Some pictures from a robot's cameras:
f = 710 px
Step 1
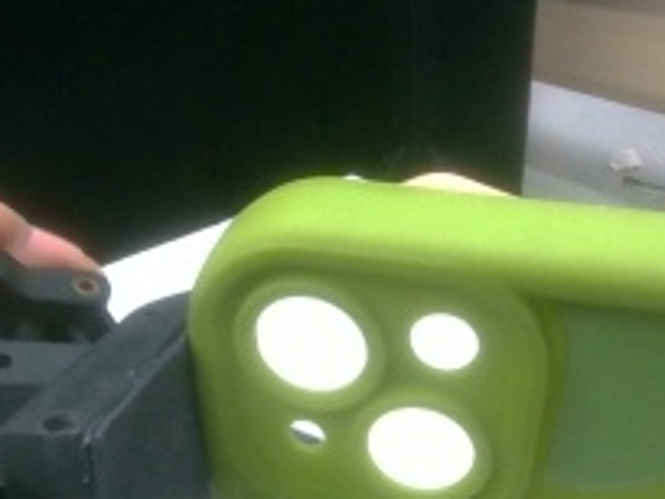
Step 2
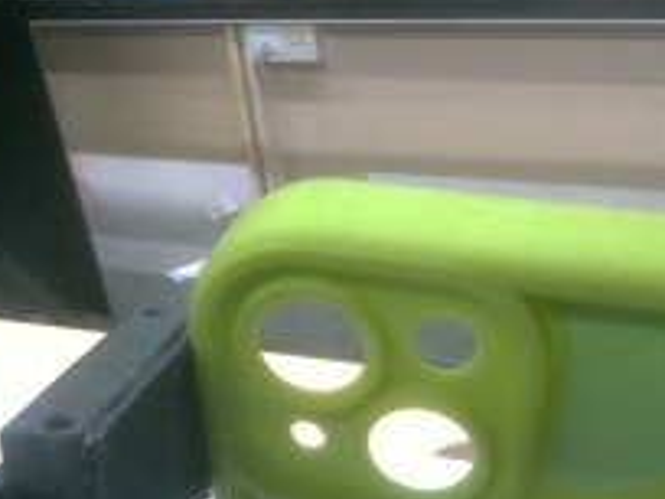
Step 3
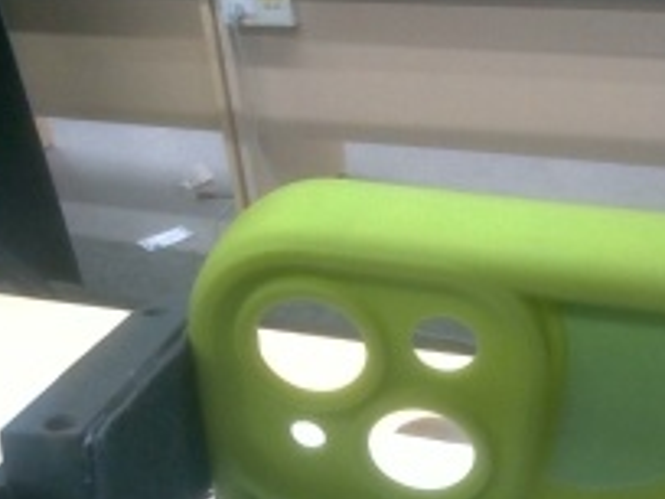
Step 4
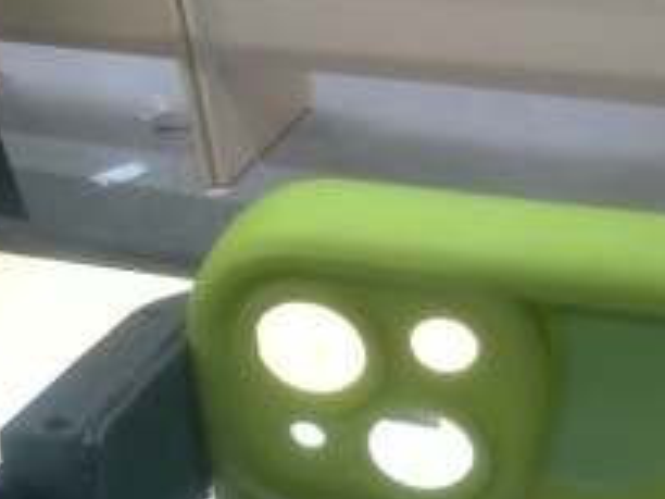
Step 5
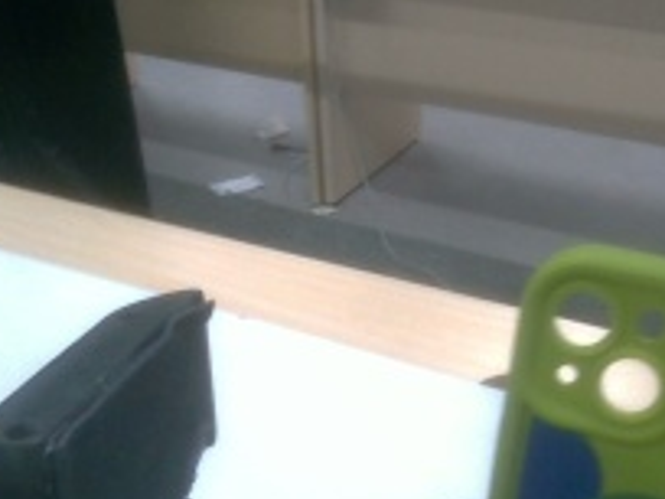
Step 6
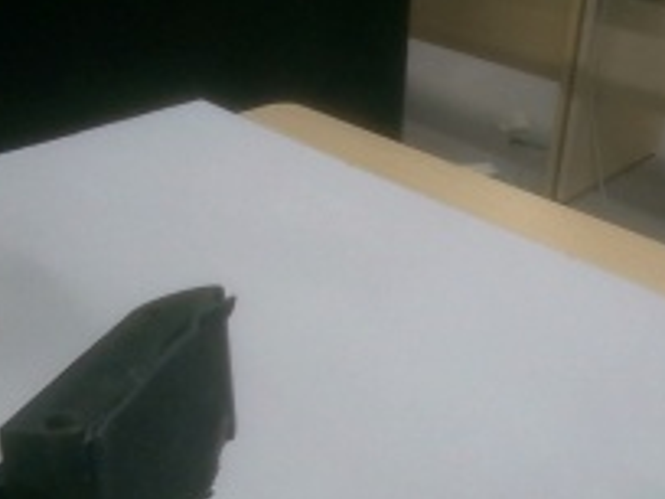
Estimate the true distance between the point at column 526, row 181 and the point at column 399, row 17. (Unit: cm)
72.8 cm.

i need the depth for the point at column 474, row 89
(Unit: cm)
254.8 cm.

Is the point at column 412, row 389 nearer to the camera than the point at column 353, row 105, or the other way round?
The point at column 412, row 389.

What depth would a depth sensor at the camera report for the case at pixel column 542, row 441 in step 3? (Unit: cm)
7.7 cm.

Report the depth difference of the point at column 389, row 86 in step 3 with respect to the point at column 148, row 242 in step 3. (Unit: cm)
-44.7 cm.

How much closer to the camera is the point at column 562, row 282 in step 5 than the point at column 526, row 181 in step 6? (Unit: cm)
187.1 cm.

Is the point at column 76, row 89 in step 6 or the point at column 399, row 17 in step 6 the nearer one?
The point at column 76, row 89 in step 6.

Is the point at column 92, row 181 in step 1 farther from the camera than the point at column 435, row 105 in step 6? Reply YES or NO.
NO.

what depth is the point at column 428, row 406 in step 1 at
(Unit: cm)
7.8 cm.

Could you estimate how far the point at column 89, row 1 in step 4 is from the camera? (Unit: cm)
170.2 cm.

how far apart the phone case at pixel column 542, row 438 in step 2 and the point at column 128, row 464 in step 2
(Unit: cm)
4.4 cm.

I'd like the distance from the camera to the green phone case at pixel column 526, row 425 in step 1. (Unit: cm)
7.6 cm.

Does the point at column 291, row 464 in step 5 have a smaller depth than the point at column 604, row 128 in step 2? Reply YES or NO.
YES.

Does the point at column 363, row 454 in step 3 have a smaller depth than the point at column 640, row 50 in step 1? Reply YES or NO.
YES.

